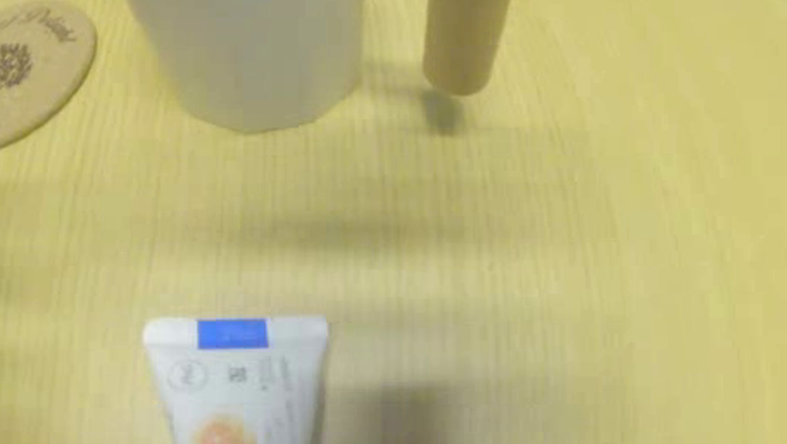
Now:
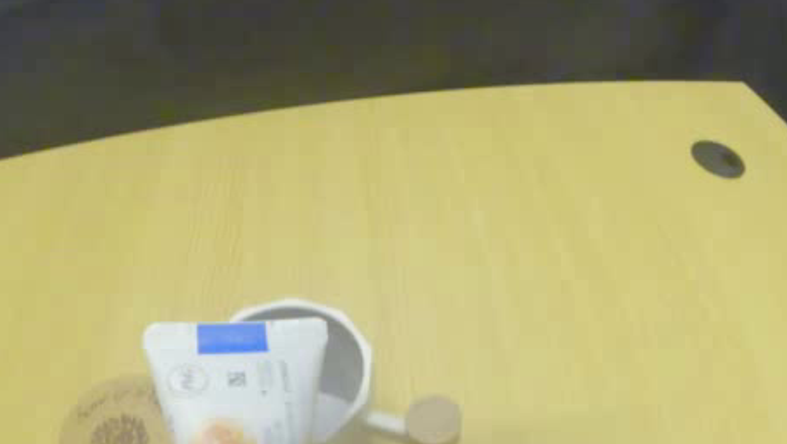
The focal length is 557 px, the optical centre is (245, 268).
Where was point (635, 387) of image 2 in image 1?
[682, 64]
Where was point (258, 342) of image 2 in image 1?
moved
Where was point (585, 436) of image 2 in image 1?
[633, 97]
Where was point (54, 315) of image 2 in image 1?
out of view
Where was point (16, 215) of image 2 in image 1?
out of view
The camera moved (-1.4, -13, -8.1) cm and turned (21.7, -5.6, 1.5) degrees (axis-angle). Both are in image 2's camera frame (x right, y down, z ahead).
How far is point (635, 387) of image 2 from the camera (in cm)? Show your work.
Same point in image 1: (682, 64)
Lens distortion: too large to triangulate
Depth ≈ 28.1 cm
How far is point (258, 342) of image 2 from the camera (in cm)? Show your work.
Same point in image 1: it moved, so can't triangulate
Depth ≈ 12.8 cm
